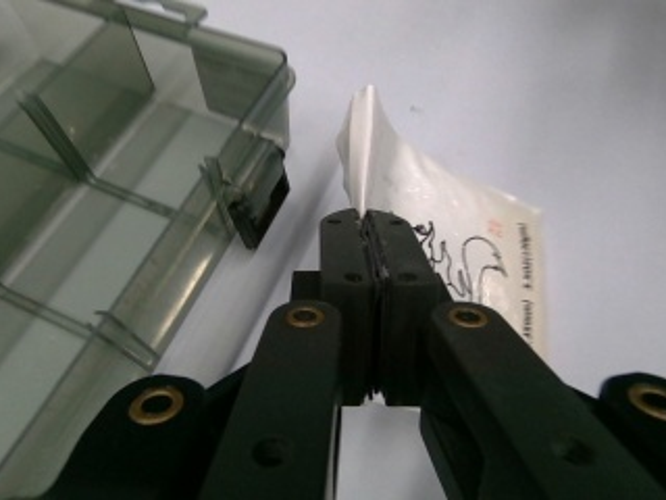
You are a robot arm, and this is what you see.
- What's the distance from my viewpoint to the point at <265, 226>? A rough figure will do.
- 15 cm
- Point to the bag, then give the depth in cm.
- <458, 255>, 14 cm
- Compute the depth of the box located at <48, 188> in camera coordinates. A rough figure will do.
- 15 cm
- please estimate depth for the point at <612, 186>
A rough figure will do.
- 17 cm
